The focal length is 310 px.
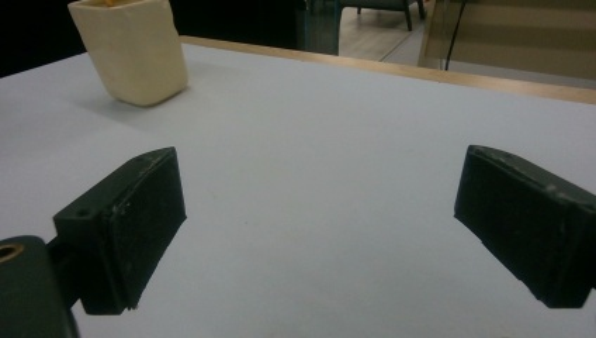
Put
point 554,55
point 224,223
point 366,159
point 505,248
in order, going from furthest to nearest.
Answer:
point 554,55 → point 366,159 → point 224,223 → point 505,248

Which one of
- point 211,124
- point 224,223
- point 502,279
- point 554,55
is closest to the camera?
point 502,279

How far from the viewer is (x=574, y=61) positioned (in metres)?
1.222

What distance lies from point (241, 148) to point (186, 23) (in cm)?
103.2

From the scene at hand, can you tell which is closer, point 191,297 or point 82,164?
point 191,297

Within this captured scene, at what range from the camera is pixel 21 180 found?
0.884 feet

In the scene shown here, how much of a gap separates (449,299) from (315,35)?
1844 mm

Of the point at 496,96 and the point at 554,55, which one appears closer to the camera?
the point at 496,96

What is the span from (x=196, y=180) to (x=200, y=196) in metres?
0.021

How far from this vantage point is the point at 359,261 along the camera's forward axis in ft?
0.617

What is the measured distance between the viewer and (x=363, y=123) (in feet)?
1.049

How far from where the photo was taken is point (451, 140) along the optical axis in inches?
11.23

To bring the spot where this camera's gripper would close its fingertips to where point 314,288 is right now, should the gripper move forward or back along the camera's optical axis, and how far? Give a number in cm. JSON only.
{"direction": "forward", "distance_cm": 6.4}

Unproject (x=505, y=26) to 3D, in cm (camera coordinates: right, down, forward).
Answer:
(86.8, -59.5, 126.6)

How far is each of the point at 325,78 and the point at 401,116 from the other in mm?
137

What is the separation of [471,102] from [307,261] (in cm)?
27.7

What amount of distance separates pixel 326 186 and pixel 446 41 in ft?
4.845

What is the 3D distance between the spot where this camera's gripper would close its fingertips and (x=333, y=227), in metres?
0.106

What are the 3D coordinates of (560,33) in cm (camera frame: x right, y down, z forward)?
(103.0, -53.2, 119.2)

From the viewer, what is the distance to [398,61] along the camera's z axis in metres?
2.465

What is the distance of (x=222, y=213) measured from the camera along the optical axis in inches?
8.95

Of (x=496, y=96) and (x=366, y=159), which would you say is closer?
(x=366, y=159)

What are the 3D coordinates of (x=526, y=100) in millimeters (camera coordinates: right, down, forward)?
(256, -76, 338)

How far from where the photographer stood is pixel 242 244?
0.204 meters

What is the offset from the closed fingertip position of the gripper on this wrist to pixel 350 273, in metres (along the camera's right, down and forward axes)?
(0.023, 0.056, 0.069)

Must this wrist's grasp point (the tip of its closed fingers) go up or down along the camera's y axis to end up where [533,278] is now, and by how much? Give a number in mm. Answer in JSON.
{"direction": "down", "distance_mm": 17}

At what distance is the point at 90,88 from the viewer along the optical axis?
0.431m
